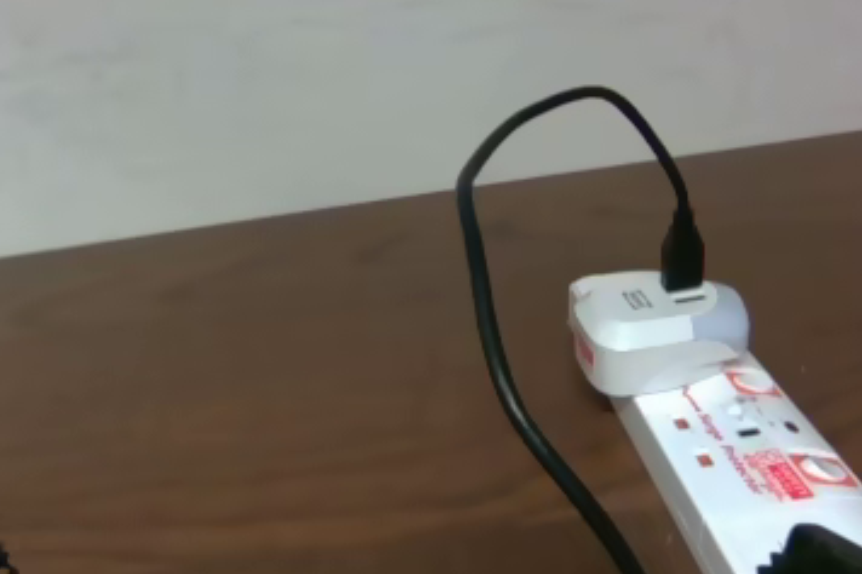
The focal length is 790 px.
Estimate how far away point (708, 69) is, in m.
0.58
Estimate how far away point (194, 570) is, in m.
0.33
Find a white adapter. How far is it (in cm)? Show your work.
Pixel: (654, 337)
Edge pixels: (574, 340), (747, 319)
Size in pixels = sqrt((747 - 574)^2 + (340 - 319)^2) = 174 px
Physical size: about 7.3 cm
Distance = focal length * physical size / size in pixels = 790 * 7.3 / 174 = 33.1 cm
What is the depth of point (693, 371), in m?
0.34
